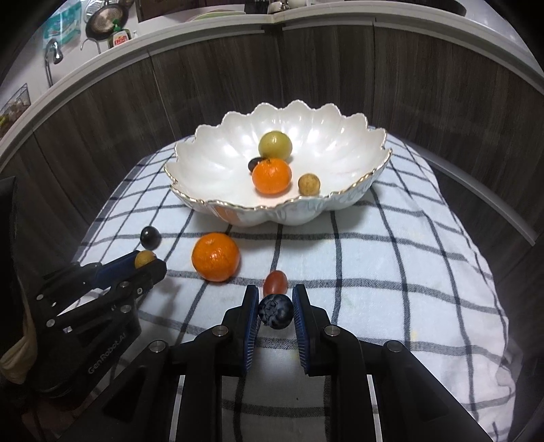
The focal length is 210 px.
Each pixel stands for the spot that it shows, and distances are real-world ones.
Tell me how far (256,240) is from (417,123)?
19.51 inches

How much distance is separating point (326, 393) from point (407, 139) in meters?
0.574

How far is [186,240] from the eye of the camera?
226mm

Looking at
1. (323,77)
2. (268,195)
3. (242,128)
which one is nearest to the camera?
(268,195)

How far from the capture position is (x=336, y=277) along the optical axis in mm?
175

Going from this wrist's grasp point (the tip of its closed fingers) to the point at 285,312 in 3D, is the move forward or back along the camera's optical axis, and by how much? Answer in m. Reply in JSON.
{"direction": "back", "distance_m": 0.018}

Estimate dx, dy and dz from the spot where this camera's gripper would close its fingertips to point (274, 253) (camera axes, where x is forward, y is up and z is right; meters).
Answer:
(0.072, 0.018, -0.001)

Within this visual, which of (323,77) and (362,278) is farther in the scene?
(323,77)

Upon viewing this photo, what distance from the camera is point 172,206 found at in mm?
271

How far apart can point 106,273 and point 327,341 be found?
16.3 cm

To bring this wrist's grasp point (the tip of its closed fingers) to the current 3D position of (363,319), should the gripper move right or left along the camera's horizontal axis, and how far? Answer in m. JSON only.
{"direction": "right", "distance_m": 0.069}

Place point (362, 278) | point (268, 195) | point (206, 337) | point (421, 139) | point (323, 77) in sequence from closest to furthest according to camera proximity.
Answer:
point (206, 337) < point (362, 278) < point (268, 195) < point (421, 139) < point (323, 77)

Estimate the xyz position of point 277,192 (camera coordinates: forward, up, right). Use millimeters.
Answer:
(240, 48, 2)

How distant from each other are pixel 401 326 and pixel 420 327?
0.060ft

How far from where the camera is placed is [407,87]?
0.334 m

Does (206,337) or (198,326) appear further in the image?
(198,326)

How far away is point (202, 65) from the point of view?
444 mm

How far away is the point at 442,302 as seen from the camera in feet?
0.441

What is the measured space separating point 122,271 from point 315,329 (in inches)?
6.22

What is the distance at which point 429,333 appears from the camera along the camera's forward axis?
0.399ft

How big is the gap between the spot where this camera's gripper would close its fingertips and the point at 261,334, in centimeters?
4.7

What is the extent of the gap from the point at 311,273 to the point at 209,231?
0.125 metres

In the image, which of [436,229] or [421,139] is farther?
[421,139]

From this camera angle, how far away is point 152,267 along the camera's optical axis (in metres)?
0.138

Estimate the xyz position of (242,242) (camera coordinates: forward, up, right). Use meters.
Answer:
(0.215, -0.009, -0.034)

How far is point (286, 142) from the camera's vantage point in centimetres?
26.7

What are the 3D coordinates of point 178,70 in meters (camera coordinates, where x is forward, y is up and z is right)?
(0.412, 0.467, -0.276)
